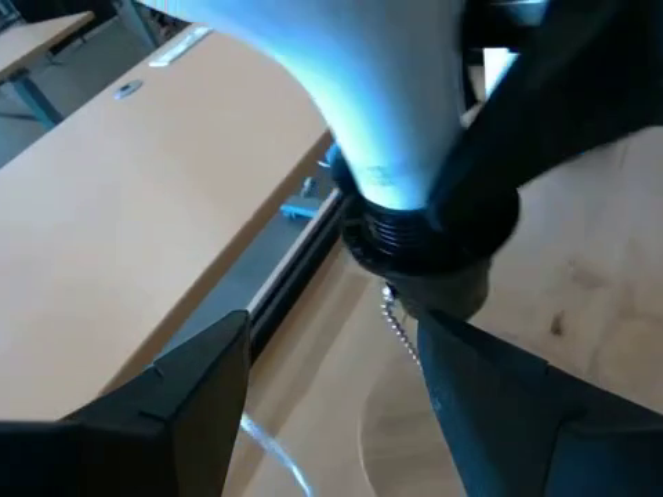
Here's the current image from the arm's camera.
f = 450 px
**If I'm looking through this camera, how far away is the black socket at 430,242?**
131 millimeters.

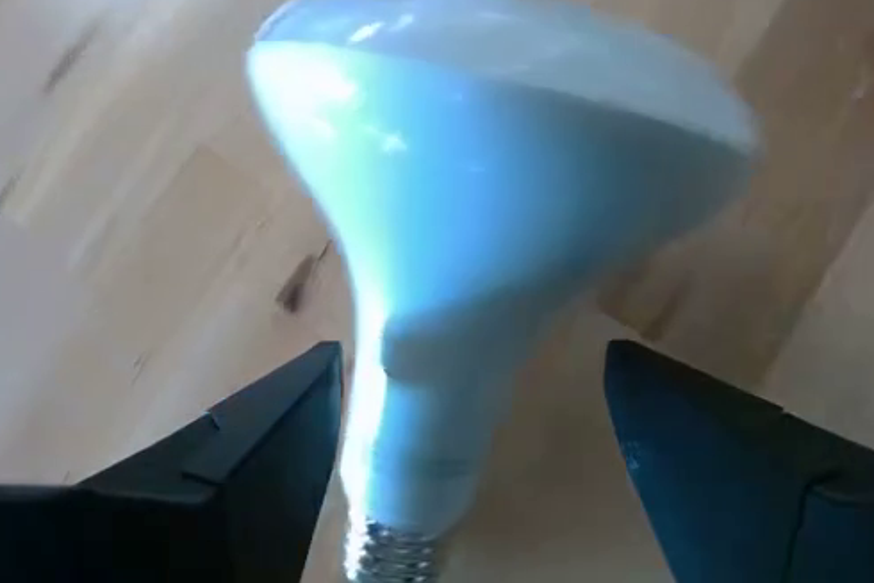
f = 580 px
**If I'm looking through this camera, how far away is the lightbulb at 482,227?**
83 millimeters.

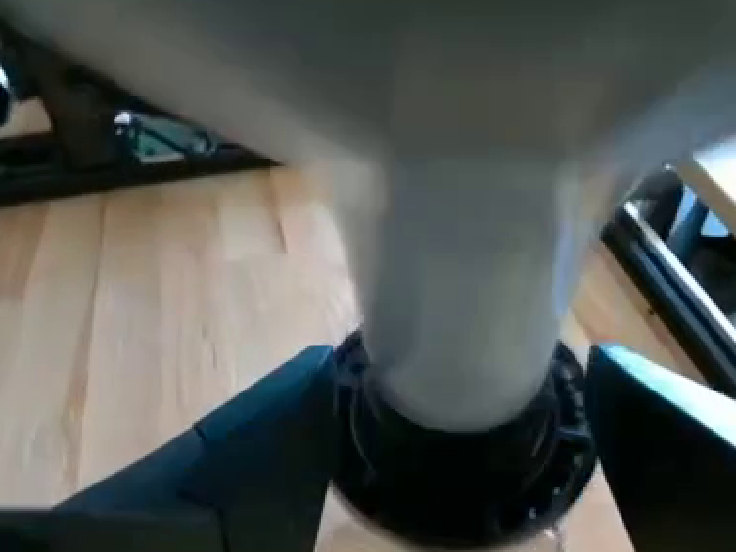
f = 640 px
**If I'm looking through this camera, how far away is the lightbulb at 453,202?**
69 millimeters.

